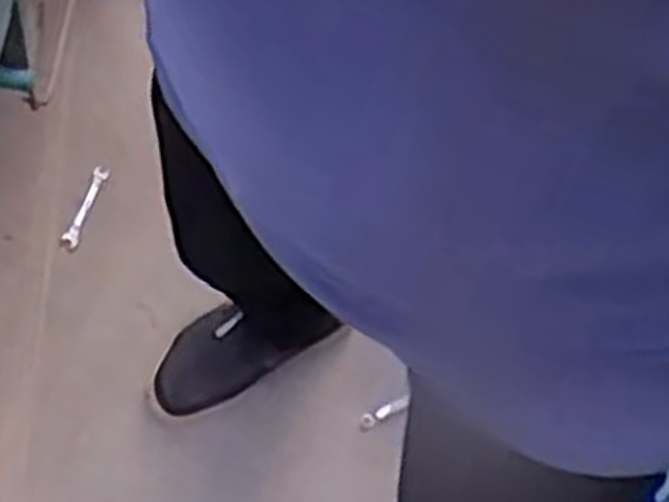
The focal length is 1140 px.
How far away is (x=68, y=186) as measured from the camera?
4.522 ft

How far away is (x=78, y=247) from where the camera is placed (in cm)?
135.5

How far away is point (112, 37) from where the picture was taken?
1.43m

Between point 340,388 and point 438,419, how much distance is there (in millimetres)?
606

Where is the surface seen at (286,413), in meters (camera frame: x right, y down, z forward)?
(-0.056, 0.188, 1.319)

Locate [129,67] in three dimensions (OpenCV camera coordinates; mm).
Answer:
(-260, -233, 1423)

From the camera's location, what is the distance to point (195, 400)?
50.26 inches

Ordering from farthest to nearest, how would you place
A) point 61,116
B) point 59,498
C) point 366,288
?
point 61,116
point 59,498
point 366,288

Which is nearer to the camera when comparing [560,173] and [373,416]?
[560,173]

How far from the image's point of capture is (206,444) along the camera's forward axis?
1301mm

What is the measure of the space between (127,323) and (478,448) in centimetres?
71.5

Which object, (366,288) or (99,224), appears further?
(99,224)

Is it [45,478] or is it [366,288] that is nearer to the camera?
[366,288]

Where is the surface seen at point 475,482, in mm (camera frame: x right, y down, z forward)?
(85, 142, 707)

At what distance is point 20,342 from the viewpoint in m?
1.31

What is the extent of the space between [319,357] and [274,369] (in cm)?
5.5

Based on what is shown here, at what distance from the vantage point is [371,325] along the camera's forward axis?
597mm

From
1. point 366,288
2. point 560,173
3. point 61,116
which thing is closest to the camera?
point 560,173

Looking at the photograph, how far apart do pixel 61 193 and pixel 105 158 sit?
0.07 meters

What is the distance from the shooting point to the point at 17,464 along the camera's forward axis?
1262 millimetres

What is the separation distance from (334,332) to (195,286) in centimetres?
17.7

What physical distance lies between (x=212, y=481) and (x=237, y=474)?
2.9 centimetres

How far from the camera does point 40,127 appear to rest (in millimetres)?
1378
